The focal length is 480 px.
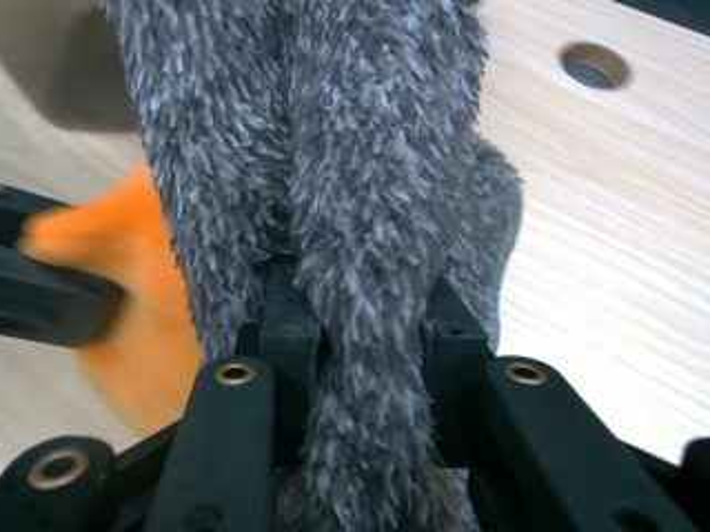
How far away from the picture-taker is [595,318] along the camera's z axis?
0.25 meters

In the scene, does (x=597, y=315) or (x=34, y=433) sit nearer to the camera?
(x=34, y=433)

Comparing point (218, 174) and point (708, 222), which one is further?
point (708, 222)

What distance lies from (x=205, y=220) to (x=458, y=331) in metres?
0.05

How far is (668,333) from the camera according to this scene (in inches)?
10.07

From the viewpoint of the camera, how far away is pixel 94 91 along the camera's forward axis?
0.920 ft

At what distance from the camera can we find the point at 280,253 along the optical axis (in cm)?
8.9

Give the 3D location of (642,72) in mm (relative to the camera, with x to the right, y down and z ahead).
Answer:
(200, -136, 356)

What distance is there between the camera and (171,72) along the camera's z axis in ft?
0.27

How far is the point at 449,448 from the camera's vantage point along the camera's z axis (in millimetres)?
79

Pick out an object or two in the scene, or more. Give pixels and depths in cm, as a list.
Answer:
- grey fuzzy cloth [340, 167]: 8.2 cm

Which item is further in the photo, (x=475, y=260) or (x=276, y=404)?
(x=475, y=260)

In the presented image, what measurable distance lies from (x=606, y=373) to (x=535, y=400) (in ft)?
0.66

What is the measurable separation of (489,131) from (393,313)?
0.26m

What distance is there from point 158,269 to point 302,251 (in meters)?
0.04

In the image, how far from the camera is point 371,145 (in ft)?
0.27

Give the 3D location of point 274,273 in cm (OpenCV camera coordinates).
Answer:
(-1.5, 0.1, 8.8)

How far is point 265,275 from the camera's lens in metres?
0.09
